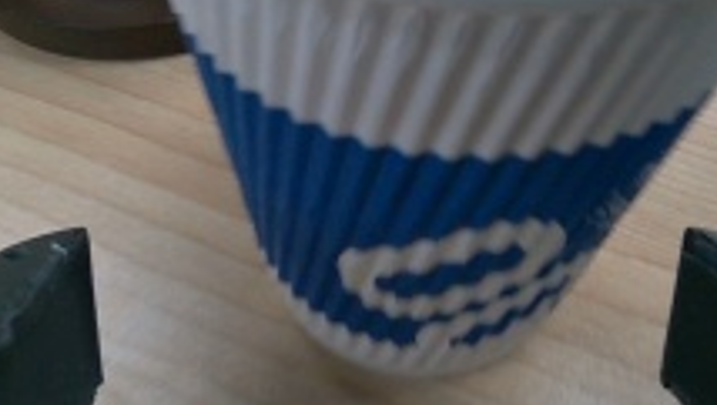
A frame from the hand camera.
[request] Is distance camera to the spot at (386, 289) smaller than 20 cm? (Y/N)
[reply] Y
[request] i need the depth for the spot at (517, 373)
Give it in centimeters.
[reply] 13.3
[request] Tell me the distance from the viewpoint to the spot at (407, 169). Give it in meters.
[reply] 0.077
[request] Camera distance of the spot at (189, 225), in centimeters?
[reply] 15.2
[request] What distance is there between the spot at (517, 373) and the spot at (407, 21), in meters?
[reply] 0.089
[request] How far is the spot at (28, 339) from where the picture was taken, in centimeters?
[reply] 7.1
